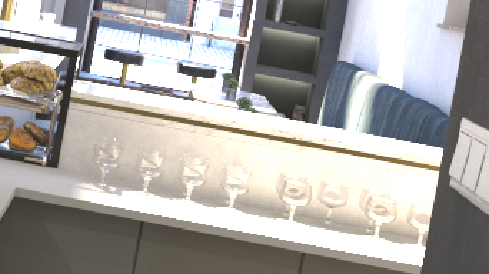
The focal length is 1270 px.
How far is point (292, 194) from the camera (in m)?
4.543
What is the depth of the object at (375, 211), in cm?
458.2
